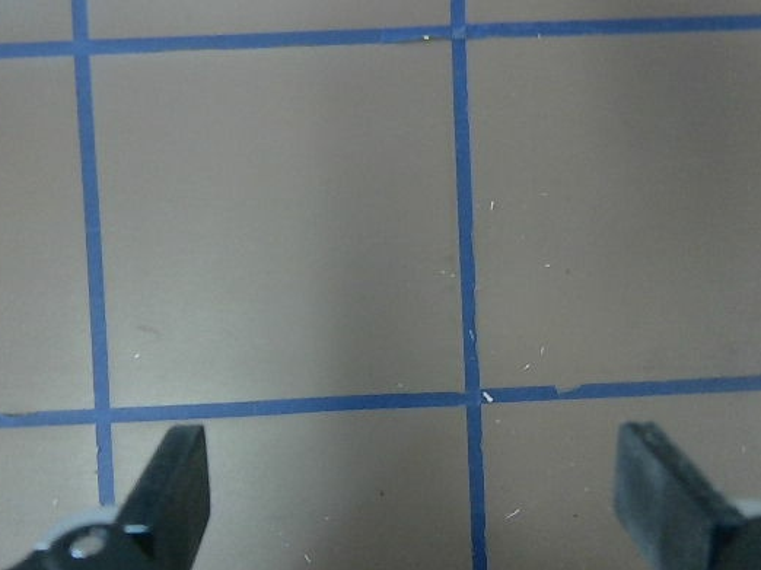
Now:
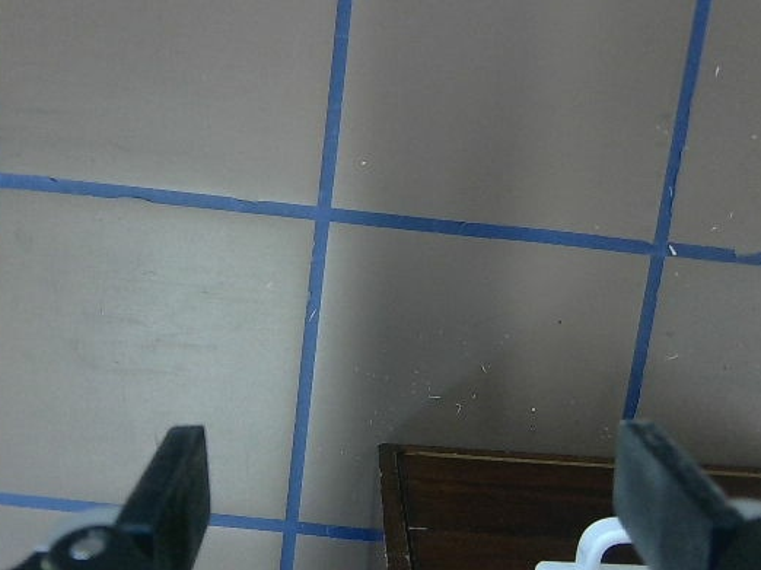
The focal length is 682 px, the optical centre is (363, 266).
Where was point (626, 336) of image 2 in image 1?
[457, 498]
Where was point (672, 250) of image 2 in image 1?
[487, 396]
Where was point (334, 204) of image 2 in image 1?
[113, 404]
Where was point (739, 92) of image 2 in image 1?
[522, 220]
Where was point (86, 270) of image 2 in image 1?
out of view
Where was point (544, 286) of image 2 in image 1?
[356, 458]
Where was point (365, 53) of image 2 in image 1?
[121, 242]
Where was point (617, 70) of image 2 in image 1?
[388, 219]
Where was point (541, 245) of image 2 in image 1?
[344, 414]
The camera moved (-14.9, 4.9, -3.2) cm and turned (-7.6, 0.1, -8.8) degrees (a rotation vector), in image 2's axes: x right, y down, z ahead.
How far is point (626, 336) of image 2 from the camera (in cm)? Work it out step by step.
In image 1: (457, 498)
Lens distortion: small
With the camera's turn undone = (457, 498) rotated by (7.6, -0.1, 8.8) degrees = (424, 412)
Shift in x = 424 − 626 = -202 px
Pixels from centre = 424 − 363 = 61 px
Depth = (focal length × move right − pixels from centre × move ahead) ÷ shift = (682 × (-14.9) − 61 × (-3.2)) ÷ (-202) = (-10161.8 − (-195.2)) ÷ (-202) = -9966.6 ÷ (-202) = 49.3 cm
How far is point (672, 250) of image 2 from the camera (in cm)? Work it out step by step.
In image 1: (487, 396)
Lens distortion: small
With the camera's turn undone = (487, 396) rotated by (7.6, -0.1, 8.8) degrees = (469, 321)
Shift in x = 469 − 672 = -203 px
Pixels from centre = 469 − 363 = 106 px
Depth = (focal length × move right − pixels from centre × move ahead) ÷ shift = (682 × (-14.9) − 106 × (-3.2)) ÷ (-203) = (-10161.8 − (-339.2)) ÷ (-203) = -9822.6 ÷ (-203) = 48.4 cm
